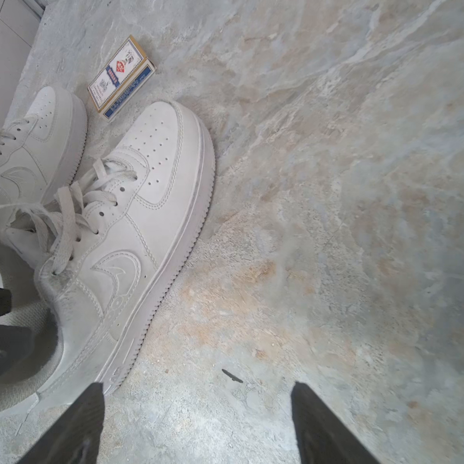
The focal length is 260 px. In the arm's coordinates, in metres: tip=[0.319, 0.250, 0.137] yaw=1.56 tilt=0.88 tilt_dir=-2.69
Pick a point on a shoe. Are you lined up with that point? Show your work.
Shoe: pixel (106, 245)
Spot straight below the gripper: (274, 363)
Offset right in the image: about -0.122 m
Offset up in the image: about 0.087 m
Image right, in the arm's axes = (cos(yaw), sin(yaw)) = (cos(1.56), sin(1.56)) = (0.011, 1.000)
Image up, in the arm's axes = (-sin(yaw), cos(yaw)) = (-1.000, 0.011)
Move = offset right * image right + offset up * image up = -0.122 * (0.011, 1.000) + 0.087 * (-1.000, 0.011) = (-0.088, -0.121) m
Target = tip + move = (0.319, 0.250) + (-0.088, -0.121) = (0.231, 0.129) m
Length of the move = sqrt((-0.088)^2 + (-0.121)^2) = 0.150 m
Lined up (within 0.02 m)? 0.150 >= 0.02, so no
